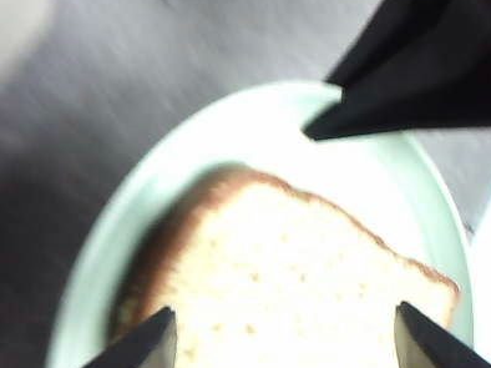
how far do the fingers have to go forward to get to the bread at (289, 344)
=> 5.0 cm
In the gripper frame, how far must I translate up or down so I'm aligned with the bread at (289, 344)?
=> down by 4.3 cm
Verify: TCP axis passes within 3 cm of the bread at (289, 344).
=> no
